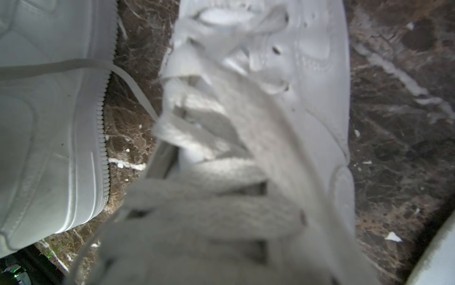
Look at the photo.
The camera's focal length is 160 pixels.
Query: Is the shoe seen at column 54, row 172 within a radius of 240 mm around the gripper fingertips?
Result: yes
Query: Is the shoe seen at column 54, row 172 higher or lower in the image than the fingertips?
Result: higher
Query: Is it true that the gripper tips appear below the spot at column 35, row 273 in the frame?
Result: no
